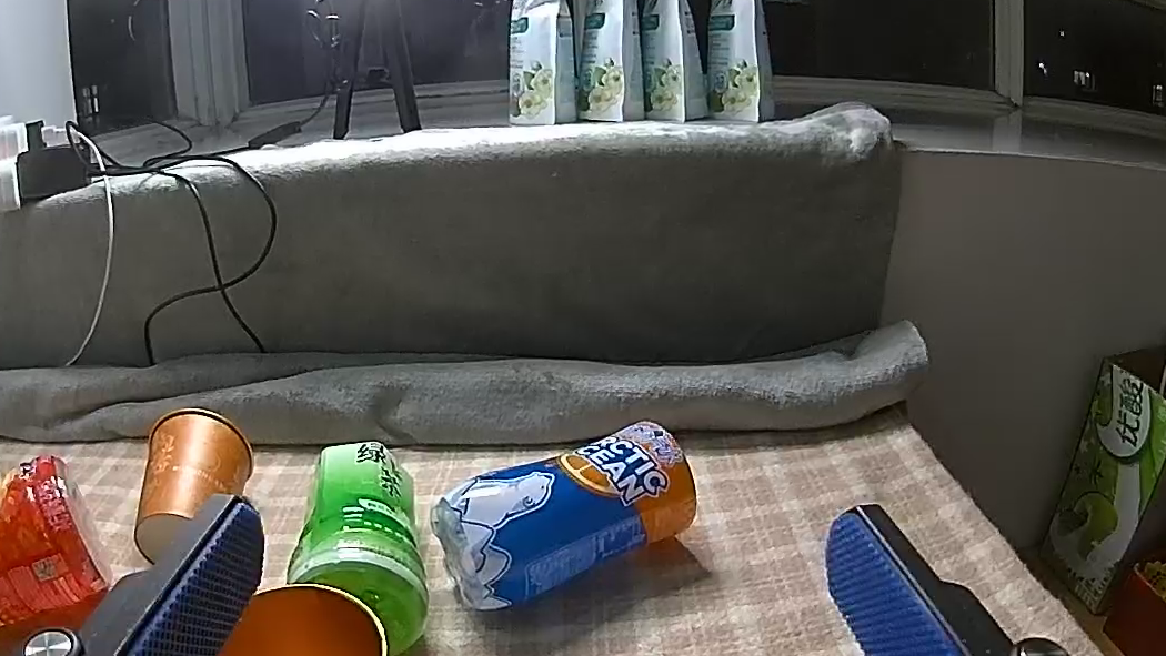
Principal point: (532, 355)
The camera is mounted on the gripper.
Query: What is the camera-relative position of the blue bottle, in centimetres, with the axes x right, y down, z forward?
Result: 1.2, 9.6, 31.1
